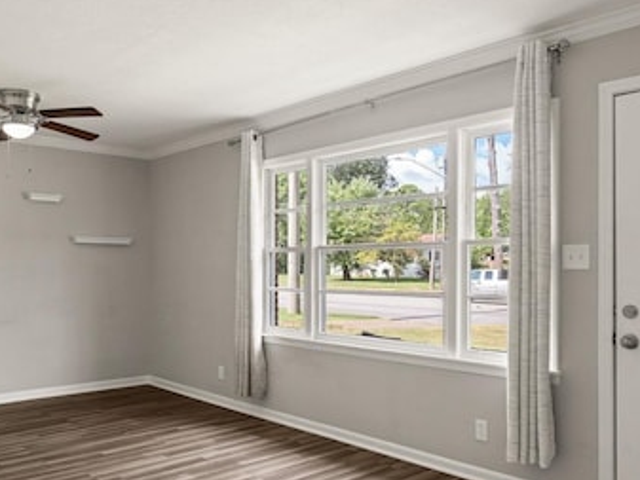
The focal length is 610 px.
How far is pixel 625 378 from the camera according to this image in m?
3.32

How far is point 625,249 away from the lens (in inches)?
132

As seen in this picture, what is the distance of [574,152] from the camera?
11.7ft

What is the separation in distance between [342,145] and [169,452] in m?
2.70

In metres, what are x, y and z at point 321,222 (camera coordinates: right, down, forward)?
(0.00, -0.14, 5.23)

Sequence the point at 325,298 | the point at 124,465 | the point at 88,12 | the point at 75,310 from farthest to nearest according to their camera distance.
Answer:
the point at 75,310
the point at 325,298
the point at 124,465
the point at 88,12

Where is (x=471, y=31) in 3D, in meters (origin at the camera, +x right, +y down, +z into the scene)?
(0.86, -1.19, 3.65)

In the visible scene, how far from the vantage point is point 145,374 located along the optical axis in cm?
694

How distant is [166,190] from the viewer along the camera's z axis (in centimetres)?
684

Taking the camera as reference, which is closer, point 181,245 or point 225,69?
point 225,69

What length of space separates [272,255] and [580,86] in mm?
2985

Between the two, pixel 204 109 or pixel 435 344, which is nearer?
pixel 435 344

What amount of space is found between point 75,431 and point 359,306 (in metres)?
2.59

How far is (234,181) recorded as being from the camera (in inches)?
233

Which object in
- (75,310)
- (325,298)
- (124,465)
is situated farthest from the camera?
(75,310)

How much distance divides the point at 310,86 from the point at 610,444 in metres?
3.12

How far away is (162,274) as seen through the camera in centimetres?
689

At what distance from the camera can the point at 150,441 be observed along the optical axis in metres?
4.65

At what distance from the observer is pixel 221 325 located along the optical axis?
19.6 ft

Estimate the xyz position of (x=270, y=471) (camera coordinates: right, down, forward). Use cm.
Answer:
(-34, 156, 399)

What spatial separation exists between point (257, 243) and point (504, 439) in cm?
271

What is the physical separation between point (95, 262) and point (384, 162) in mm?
3619

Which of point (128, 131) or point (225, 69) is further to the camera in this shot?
point (128, 131)
